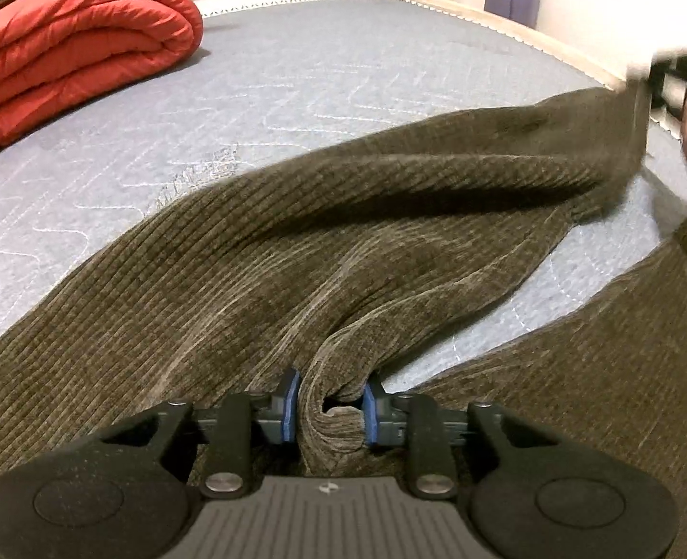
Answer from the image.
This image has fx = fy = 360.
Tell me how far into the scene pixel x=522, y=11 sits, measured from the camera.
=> 908mm
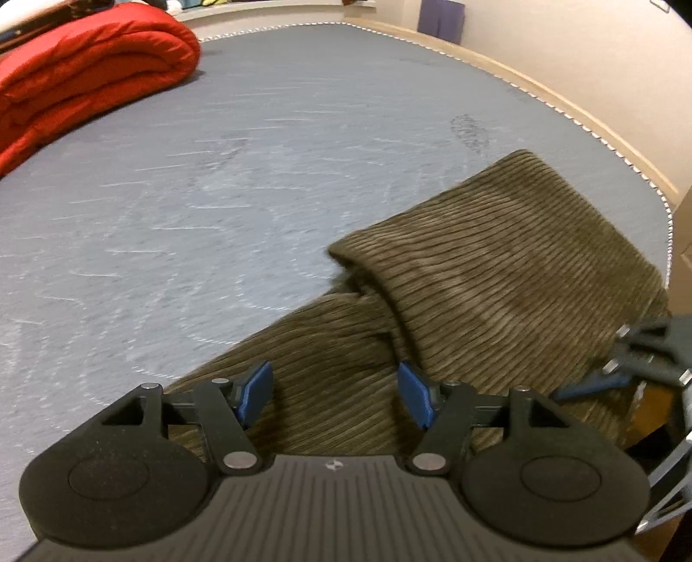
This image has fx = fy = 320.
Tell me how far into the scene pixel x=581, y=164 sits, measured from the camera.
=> 547mm
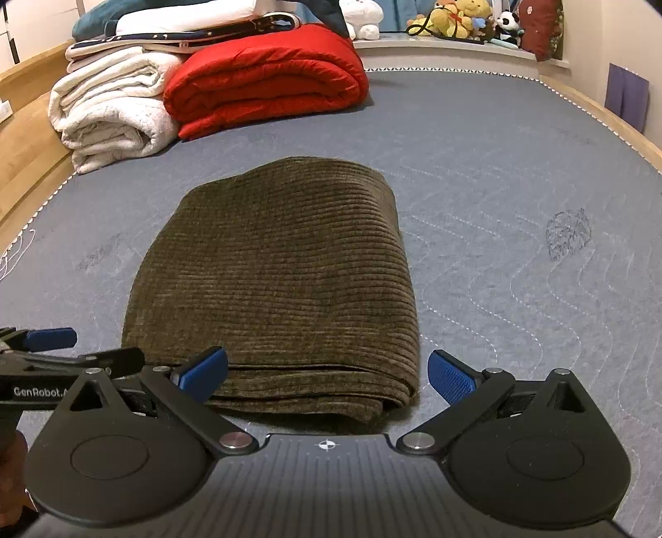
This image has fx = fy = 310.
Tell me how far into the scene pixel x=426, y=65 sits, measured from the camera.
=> 1066mm
